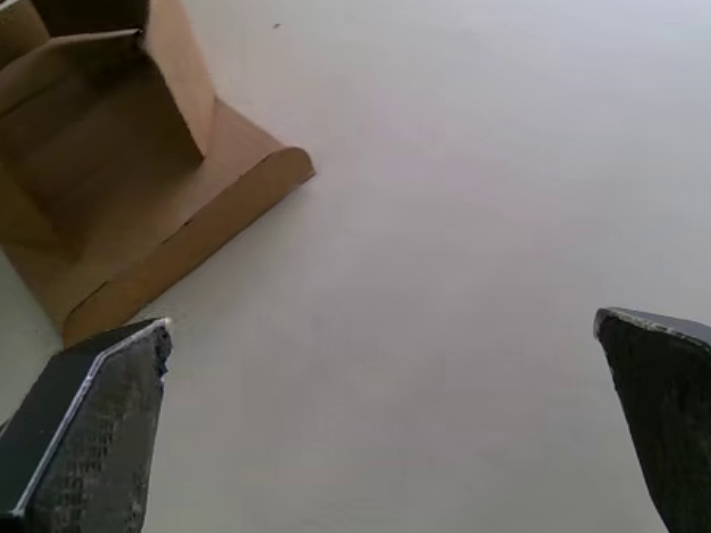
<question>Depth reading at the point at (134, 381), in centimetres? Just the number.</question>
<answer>8.3</answer>
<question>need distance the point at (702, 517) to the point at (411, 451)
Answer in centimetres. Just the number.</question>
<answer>7.9</answer>
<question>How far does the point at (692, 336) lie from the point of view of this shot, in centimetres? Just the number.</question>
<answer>7.9</answer>
